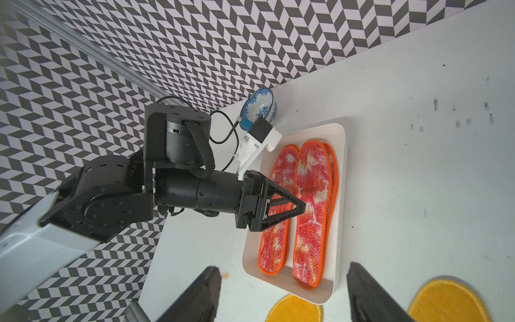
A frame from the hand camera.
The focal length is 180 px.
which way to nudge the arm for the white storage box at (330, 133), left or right Right
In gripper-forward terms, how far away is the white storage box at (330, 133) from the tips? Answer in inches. 10.8 inches
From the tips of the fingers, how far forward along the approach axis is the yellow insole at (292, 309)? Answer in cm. 10.5 centimeters
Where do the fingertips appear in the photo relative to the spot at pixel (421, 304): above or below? Above
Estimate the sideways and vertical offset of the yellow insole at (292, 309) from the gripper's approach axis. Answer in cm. 3.5 centimeters to the right, 23.7 centimeters down
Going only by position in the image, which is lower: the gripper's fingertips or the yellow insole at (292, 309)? The yellow insole at (292, 309)
